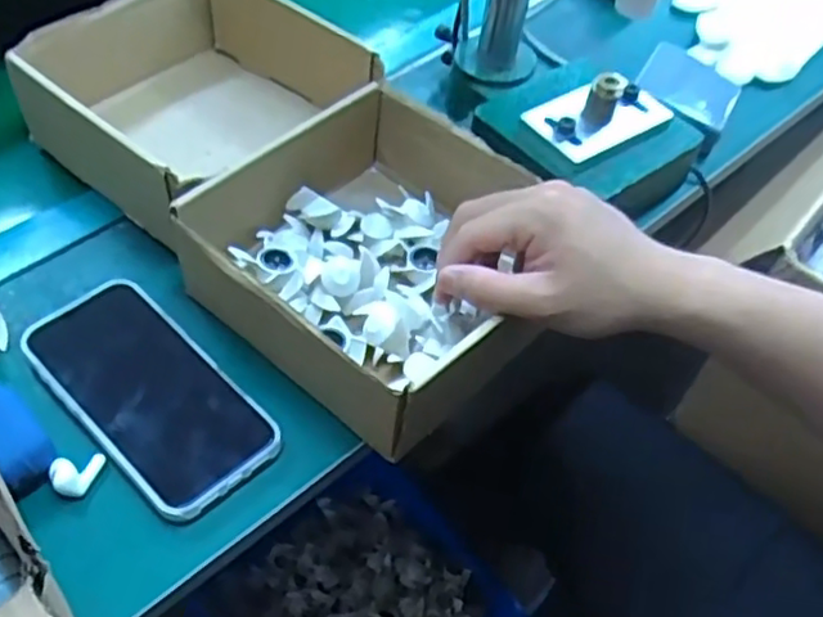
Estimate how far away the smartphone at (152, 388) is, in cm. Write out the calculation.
Edge pixels: (69, 305), (237, 488)
True size across the view ~ 14.9 cm
Apparent size = sqrt((237 - 69)**2 + (488 - 305)**2) = 248 px
Focal length ~ 780 px
Depth = focal length * true size / apparent size = 780 * 14.9 / 248 = 46.9 cm
